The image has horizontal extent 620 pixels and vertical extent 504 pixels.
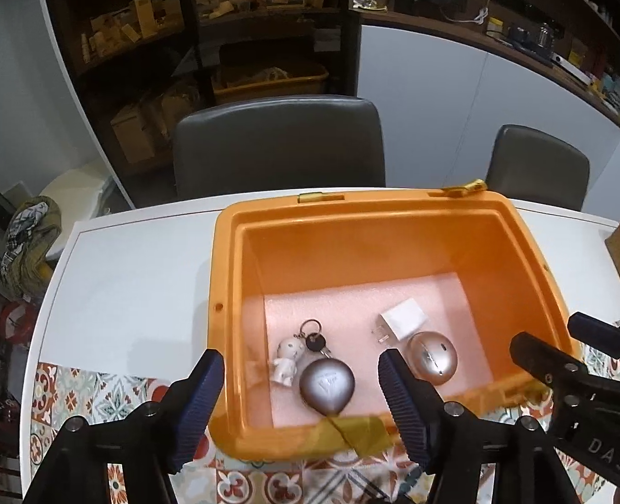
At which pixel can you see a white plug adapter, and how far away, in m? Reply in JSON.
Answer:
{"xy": [401, 320], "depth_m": 0.283}

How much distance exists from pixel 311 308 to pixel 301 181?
27.4 centimetres

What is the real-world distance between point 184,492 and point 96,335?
0.247m

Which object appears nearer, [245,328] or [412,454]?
[412,454]

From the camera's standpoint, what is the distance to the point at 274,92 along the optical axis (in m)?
0.775

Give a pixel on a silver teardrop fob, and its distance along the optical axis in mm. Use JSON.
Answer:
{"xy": [326, 385], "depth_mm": 244}

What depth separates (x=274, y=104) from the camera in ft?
1.425

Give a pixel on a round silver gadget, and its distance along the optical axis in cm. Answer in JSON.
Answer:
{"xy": [433, 358], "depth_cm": 23.7}

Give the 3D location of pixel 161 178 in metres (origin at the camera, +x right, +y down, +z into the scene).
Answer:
(-0.586, -0.306, 0.990)

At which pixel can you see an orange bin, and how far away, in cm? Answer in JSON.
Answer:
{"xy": [231, 263], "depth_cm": 20.5}

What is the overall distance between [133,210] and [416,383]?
527mm

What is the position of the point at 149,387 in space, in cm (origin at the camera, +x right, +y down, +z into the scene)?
(-19.4, 15.8, 26.9)

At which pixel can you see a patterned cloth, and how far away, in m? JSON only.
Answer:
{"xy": [258, 488], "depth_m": 0.209}

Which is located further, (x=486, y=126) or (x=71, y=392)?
(x=486, y=126)

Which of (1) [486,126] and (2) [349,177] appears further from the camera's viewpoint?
(1) [486,126]

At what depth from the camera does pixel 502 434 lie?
5.9 cm

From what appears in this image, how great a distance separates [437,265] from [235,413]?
28.4cm

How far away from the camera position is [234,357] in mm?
166

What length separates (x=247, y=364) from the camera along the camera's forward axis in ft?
0.602

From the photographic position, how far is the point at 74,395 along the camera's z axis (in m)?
0.248

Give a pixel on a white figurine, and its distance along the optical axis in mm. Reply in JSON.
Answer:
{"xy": [285, 360], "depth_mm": 261}

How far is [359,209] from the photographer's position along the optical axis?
24.1 centimetres

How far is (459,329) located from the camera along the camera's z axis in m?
0.301
